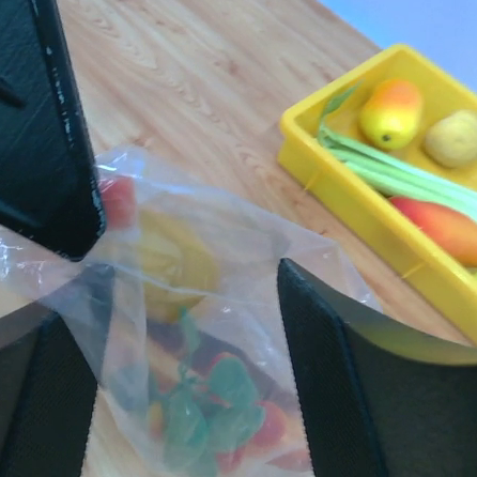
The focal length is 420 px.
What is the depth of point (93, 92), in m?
0.443
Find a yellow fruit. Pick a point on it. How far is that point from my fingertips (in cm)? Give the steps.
Where the fingertips would meet: at (195, 275), depth ≈ 14.9 cm
Yellow fruit: at (389, 118), depth ≈ 43.9 cm
Forward = object depth - fingertip depth = 43.9 - 14.9 = 29.0 cm
Right of the fingertips ≈ 20.5 cm
Down from the fingertips ≈ -12.8 cm
Total distance = sqrt(forward^2 + right^2 + down^2) = sqrt(29.0^2 + 20.5^2 + (-12.8)^2) = 37.8 cm
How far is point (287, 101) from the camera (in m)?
0.499
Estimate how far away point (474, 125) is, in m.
0.450
